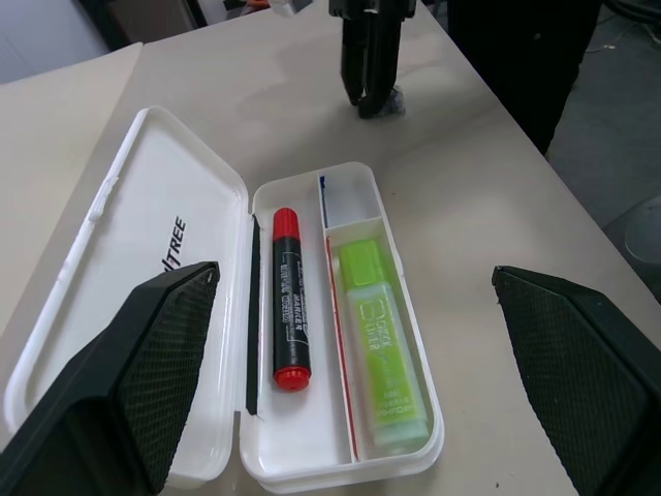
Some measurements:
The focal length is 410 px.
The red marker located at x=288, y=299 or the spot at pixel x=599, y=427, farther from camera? red marker located at x=288, y=299
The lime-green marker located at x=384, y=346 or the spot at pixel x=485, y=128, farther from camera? spot at pixel x=485, y=128
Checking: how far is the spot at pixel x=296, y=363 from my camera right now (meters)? 0.198
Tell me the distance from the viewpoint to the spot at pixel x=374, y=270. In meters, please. 0.233
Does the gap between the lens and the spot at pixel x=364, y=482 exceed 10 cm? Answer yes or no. Yes.
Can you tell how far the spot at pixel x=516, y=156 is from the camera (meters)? 0.284
